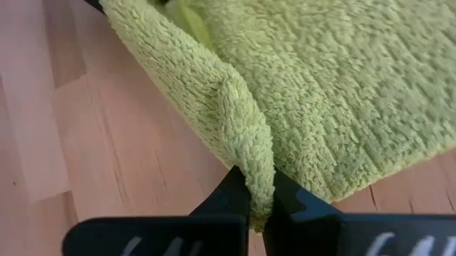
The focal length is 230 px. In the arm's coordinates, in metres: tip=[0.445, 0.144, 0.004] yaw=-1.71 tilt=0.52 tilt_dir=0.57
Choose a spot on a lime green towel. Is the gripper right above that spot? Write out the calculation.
Lime green towel: pixel (309, 88)
Where the gripper would land: (256, 165)
Error right in the picture ≈ 0.026 m
Error up in the picture ≈ 0.038 m
Picture right, in the arm's axes = (cos(yaw), sin(yaw)) = (cos(-1.71), sin(-1.71)) = (-0.139, -0.990)
Picture up, in the arm's axes = (-sin(yaw), cos(yaw)) = (0.990, -0.139)
Move = error right * picture right + error up * picture up = 0.026 * (-0.139, -0.990) + 0.038 * (0.990, -0.139) = (0.034, -0.031) m
Target = tip + move = (0.445, 0.144) + (0.034, -0.031) = (0.479, 0.113) m
Length of the move = sqrt(0.034^2 + (-0.031)^2) = 0.046 m
Lined up (within 0.02 m)? 0.046 >= 0.02, so no
